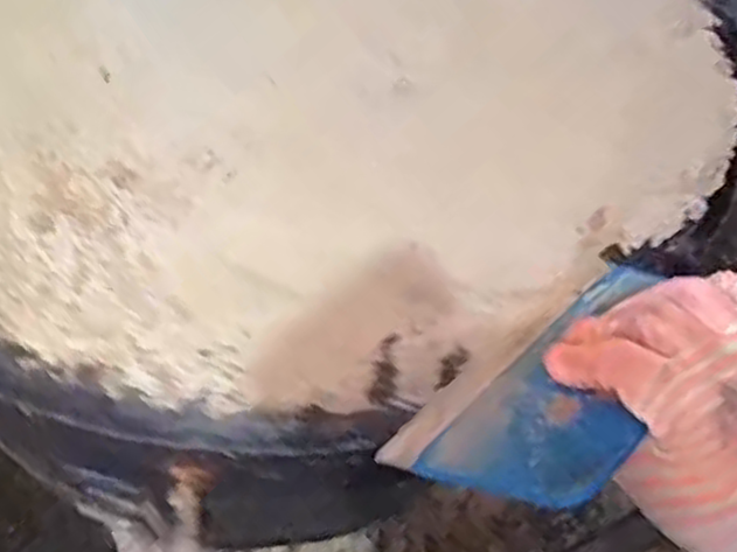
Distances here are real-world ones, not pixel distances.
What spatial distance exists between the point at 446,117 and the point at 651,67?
145 mm

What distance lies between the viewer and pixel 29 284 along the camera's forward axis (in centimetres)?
42.5

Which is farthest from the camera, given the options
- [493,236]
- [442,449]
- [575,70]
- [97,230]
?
[575,70]

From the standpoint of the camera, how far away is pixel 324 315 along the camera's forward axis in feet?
1.47

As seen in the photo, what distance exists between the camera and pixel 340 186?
0.49 metres

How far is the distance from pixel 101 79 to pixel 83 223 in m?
0.10

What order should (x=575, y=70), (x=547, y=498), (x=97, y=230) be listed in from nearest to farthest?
1. (x=547, y=498)
2. (x=97, y=230)
3. (x=575, y=70)

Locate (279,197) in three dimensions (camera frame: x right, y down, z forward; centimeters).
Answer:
(-5.3, -4.5, 47.8)

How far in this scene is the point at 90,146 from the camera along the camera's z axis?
471 mm

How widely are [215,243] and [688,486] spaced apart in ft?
0.84

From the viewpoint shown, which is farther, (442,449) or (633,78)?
(633,78)

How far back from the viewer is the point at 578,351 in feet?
1.29

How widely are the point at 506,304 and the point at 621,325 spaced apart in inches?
3.70

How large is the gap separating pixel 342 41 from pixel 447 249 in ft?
0.53

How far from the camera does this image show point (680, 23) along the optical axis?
0.60 m

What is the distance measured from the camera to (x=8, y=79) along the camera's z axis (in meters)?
0.48

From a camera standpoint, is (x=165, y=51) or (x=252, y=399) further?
(x=165, y=51)

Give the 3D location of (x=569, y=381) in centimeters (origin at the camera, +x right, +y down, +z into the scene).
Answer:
(8.8, 4.7, 39.5)

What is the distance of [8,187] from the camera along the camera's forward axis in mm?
451

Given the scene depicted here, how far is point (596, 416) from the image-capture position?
37.8 cm

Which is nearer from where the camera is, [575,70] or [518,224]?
[518,224]

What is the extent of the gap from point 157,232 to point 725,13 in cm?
42.5

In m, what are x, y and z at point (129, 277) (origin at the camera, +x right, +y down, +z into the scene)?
(-0.129, 0.000, 0.436)
